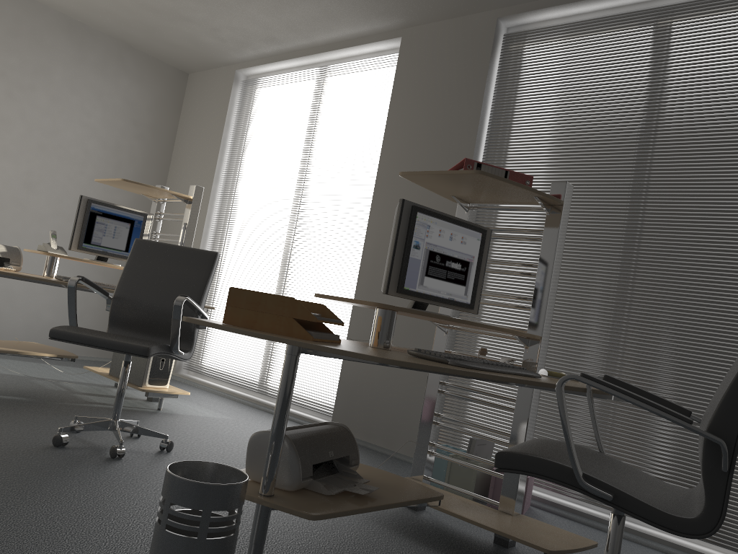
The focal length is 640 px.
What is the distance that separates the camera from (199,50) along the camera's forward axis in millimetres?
5864

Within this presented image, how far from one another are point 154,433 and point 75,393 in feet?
4.63

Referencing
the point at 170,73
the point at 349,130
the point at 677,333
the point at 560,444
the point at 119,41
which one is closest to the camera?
the point at 560,444

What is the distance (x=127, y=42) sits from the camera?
6.01 m

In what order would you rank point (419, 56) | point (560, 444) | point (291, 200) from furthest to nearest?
point (291, 200), point (419, 56), point (560, 444)

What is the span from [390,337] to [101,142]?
4727mm

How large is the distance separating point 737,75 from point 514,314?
1.70 metres

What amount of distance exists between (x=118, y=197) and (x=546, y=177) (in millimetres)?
4142

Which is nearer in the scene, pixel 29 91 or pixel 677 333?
pixel 677 333

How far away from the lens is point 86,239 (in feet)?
14.1

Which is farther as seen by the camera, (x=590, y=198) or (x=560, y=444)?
(x=590, y=198)

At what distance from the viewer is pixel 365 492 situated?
77.6 inches

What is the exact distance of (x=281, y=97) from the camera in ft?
18.5

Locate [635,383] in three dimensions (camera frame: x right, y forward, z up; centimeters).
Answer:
(138, 332, -55)

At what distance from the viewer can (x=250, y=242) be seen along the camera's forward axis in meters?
5.60

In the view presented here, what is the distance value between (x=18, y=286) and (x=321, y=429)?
444cm

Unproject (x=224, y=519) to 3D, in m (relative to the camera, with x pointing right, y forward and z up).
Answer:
(-0.35, 1.55, -0.59)

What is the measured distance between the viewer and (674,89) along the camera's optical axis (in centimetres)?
345

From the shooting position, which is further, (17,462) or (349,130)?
(349,130)

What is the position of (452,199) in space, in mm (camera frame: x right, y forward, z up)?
(398, 3026, 367)

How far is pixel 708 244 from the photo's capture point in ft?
10.5

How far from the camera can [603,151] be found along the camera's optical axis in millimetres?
3642

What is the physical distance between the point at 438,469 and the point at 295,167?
9.50 ft
